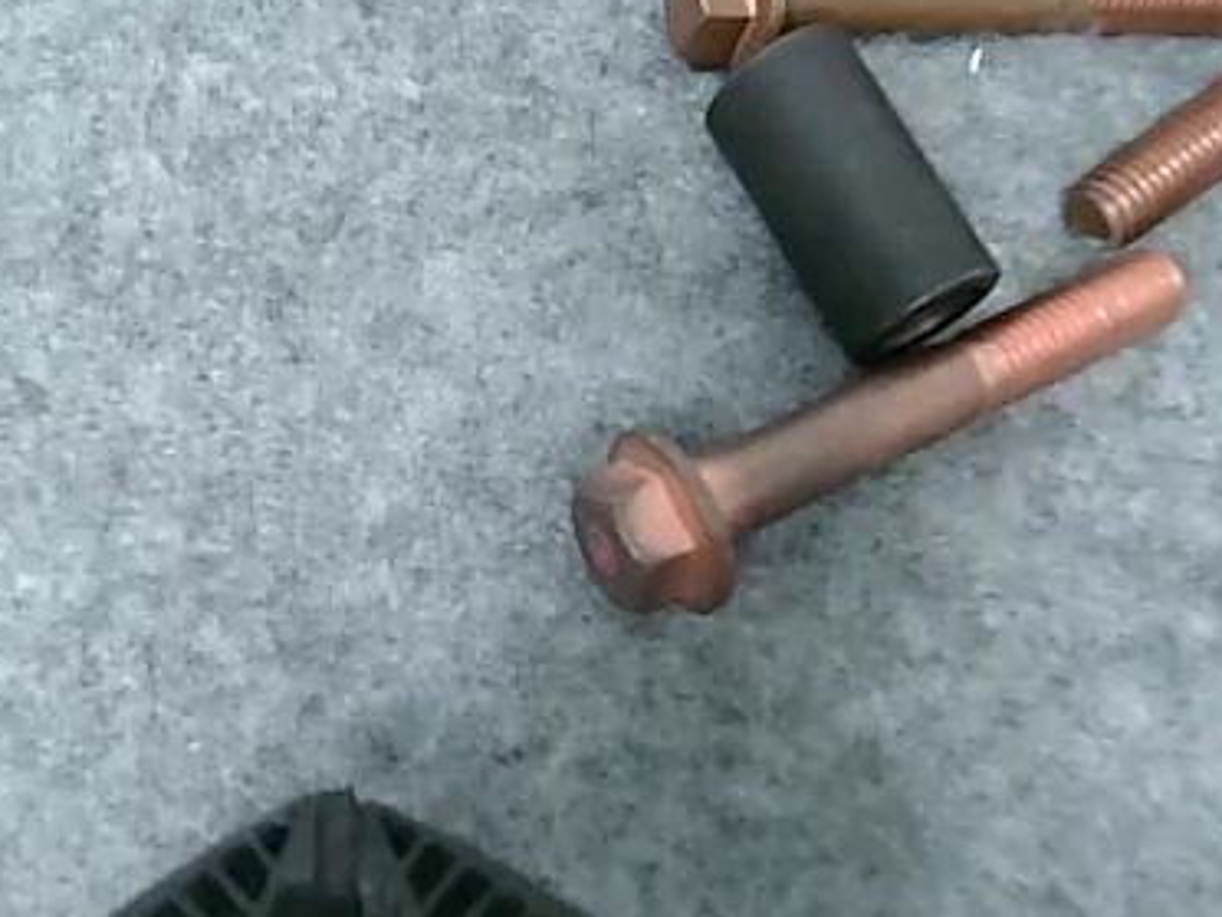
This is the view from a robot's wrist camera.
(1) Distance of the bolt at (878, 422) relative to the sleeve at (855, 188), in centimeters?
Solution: It comes to 2.5 centimeters.
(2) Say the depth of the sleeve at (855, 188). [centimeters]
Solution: Roughly 15.9 centimeters from the viewpoint.
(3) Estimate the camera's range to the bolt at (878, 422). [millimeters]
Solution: 157 millimeters, roughly.
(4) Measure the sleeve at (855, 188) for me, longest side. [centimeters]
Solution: 3.6 centimeters, roughly.
